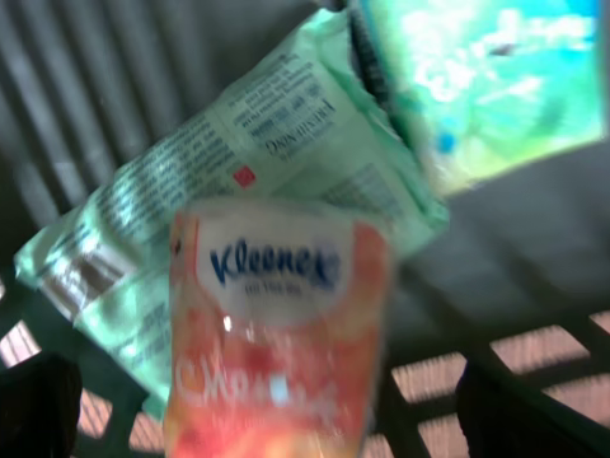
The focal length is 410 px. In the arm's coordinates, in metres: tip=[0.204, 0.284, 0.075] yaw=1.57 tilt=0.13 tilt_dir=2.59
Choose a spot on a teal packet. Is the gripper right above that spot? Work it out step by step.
Teal packet: pixel (489, 62)
Going straight down, the gripper lands at: (262, 375)
Error right in the image ≈ 0.058 m
Error up in the image ≈ 0.070 m
Image right, in the arm's axes = (cos(yaw), sin(yaw)) = (cos(1.57), sin(1.57)) = (0.001, 1.000)
Image up, in the arm's axes = (-sin(yaw), cos(yaw)) = (-1.000, 0.001)
Move = error right · image right + error up · image up = 0.058 · (0.001, 1.000) + 0.070 · (-1.000, 0.001) = (-0.070, 0.058) m
Target = tip + move = (0.204, 0.284) + (-0.070, 0.058) = (0.134, 0.342) m
Length of the move = √((-0.070)² + 0.058²) = 0.091 m
Lined up (within 0.02 m)? 0.091 ≥ 0.02, so no
